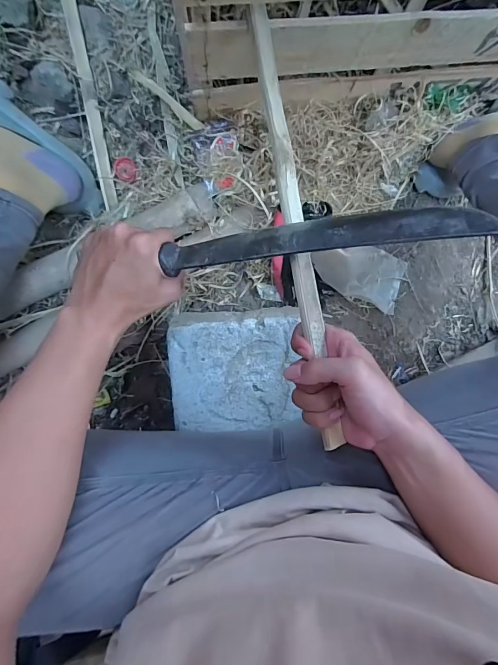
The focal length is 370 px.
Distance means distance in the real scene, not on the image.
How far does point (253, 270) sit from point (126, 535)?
0.37 m

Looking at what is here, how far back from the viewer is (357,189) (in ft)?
1.79

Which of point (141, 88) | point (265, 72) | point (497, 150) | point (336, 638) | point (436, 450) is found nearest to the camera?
point (336, 638)

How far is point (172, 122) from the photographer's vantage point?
1.772 feet

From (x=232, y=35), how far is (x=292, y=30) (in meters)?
0.06

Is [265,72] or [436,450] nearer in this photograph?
[436,450]

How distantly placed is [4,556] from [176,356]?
9.94 inches

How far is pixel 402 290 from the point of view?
0.60 meters

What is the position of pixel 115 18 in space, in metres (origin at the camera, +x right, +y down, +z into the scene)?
(-0.189, -0.452, 0.536)

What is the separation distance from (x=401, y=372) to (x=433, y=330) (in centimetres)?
9.4

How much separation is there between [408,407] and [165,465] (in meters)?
0.23

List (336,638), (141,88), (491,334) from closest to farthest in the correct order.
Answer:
(336,638) → (141,88) → (491,334)

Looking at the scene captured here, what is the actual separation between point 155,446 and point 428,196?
560 mm

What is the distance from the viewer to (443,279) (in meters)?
0.61

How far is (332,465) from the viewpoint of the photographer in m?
0.35

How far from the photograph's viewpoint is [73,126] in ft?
1.83

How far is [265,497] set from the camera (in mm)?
353

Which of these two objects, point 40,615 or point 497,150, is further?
point 497,150

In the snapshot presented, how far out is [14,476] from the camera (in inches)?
11.41

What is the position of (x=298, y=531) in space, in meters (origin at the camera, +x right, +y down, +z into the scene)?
(0.044, 0.165, 0.318)

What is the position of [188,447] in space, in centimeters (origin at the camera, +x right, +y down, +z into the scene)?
(-6.0, 11.9, 40.3)

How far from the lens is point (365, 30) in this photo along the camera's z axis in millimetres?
365
